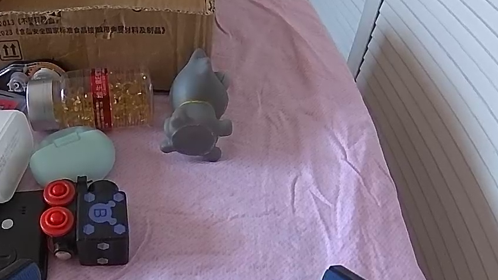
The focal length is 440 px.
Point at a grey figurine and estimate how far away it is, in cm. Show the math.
Location: (195, 124)
Edges: (193, 155), (210, 60)
Apparent span = √((210 - 193)² + (155 - 60)²) = 97 px
True span ≈ 6.9 cm
Depth = focal length · true span / apparent span = 440 · 6.9 / 97 = 31.3 cm
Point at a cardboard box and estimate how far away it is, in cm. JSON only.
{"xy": [124, 23], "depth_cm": 31.1}
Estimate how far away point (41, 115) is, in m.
0.302
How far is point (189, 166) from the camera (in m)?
0.310
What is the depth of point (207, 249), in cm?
26.3
